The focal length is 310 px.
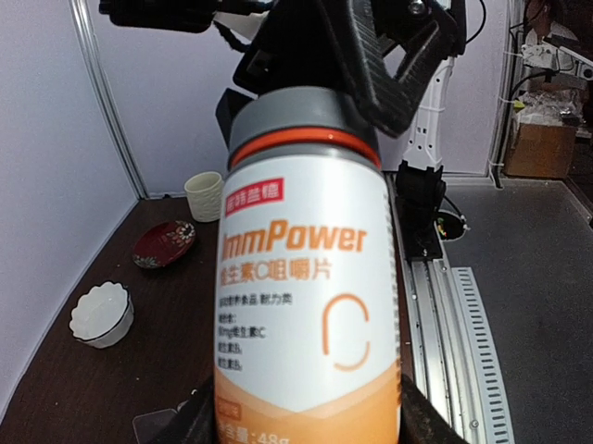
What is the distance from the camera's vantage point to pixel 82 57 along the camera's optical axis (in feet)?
1.944

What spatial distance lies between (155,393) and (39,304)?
0.374 metres

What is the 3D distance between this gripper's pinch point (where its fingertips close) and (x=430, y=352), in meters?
0.373

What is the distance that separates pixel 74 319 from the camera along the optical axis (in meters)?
0.458

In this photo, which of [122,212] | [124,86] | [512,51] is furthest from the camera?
[122,212]

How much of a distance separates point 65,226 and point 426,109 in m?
0.798

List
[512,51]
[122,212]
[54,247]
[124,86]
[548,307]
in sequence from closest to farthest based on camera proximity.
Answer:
[548,307] → [512,51] → [54,247] → [124,86] → [122,212]

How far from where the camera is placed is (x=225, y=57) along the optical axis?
0.625 meters

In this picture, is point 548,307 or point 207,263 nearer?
point 548,307

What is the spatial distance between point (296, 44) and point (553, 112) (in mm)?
807

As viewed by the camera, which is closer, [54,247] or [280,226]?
[280,226]

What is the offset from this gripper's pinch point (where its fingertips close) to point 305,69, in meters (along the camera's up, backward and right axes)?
(0.137, -0.053, -0.001)

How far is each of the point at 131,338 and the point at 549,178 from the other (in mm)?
1069

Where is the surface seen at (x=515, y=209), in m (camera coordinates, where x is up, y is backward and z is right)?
(0.052, -0.610, 0.488)

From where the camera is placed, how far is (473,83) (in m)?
0.589

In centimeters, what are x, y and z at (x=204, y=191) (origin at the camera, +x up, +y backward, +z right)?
(8.7, -65.7, -22.0)

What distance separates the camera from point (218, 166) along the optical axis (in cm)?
81.3

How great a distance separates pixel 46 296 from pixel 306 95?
742 mm

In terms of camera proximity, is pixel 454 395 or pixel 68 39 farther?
pixel 68 39

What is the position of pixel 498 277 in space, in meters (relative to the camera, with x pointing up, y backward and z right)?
(-0.080, -0.478, 0.342)

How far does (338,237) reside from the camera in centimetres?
7.0

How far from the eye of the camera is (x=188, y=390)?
0.393m

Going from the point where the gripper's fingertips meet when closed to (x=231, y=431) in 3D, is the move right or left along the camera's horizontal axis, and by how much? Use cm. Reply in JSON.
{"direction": "left", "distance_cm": 1.8}

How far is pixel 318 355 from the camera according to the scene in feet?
0.201

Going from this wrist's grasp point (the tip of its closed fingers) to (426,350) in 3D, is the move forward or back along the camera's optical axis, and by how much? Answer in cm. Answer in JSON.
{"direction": "forward", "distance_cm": 31.0}

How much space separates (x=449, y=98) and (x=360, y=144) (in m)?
0.689

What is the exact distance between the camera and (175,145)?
2.585 ft
